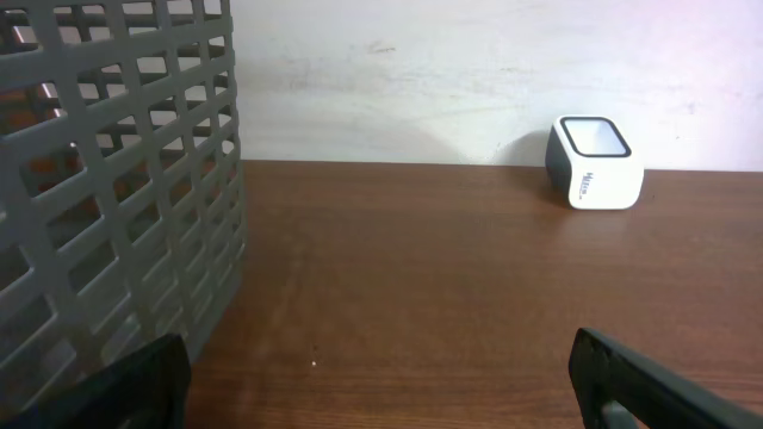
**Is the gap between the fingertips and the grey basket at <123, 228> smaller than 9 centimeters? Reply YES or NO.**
NO

